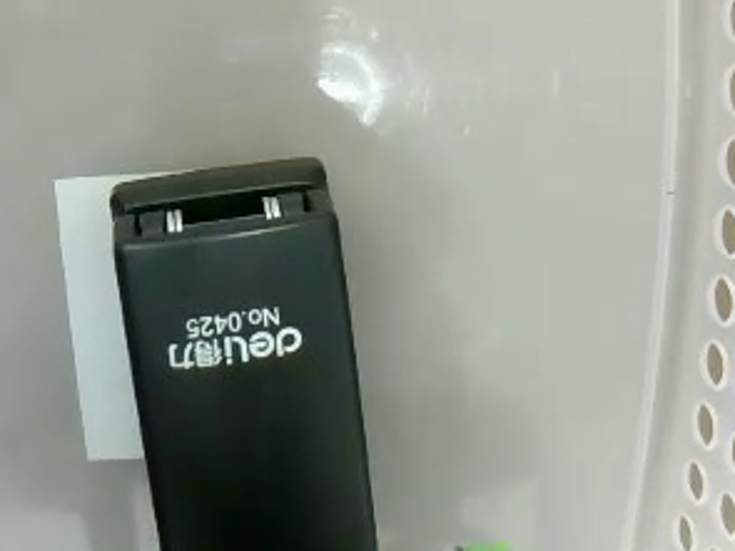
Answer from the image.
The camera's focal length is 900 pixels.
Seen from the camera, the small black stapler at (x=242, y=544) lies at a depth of 11.0 centimeters.
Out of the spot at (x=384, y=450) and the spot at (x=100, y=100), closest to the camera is the spot at (x=100, y=100).
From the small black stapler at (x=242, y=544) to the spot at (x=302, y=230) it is 4.0 centimeters.
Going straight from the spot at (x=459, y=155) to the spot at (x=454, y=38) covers 1.9 centimeters.
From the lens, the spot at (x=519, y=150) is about 14.9 centimeters away.
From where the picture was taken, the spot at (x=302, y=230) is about 10.7 centimeters away.
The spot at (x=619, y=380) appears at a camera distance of 16.6 centimeters.
